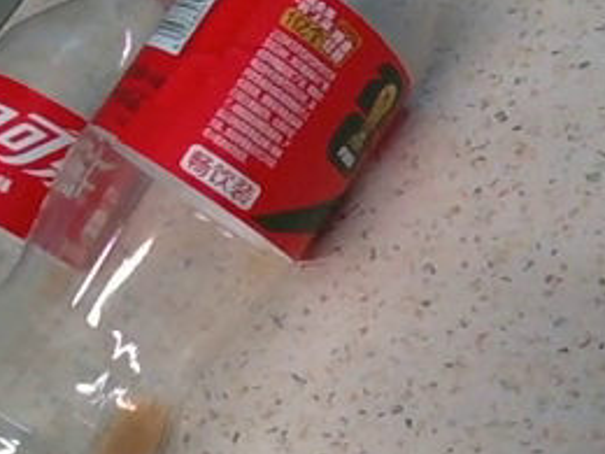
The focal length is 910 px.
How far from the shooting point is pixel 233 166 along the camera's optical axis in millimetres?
247

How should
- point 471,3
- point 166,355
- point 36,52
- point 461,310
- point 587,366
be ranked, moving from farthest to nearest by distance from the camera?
point 36,52, point 471,3, point 166,355, point 461,310, point 587,366

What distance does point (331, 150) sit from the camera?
0.850ft

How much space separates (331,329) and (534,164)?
0.252 ft

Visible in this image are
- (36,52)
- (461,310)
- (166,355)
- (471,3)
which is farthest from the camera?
(36,52)

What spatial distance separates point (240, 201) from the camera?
248mm

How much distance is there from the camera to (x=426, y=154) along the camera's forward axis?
11.16 inches

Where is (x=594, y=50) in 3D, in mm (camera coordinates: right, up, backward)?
(85, 52, -264)

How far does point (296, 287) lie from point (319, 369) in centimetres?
3.2

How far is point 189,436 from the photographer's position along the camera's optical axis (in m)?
0.288

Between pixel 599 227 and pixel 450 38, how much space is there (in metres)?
0.095

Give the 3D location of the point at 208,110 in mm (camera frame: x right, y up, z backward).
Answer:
(-23, 29, -248)

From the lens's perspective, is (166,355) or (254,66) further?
(166,355)

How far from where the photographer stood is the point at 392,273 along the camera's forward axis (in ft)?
0.884

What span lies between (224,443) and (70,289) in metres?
0.065

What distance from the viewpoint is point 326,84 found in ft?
0.829

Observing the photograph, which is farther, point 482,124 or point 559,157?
point 482,124

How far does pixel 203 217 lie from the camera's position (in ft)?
0.816

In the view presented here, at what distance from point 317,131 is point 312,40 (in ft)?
0.077

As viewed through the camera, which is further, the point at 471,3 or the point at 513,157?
the point at 471,3

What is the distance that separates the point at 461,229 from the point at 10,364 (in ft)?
0.420

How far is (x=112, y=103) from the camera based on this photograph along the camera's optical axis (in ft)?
0.859

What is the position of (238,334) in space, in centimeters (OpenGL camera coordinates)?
(-2.0, -3.4, -29.5)
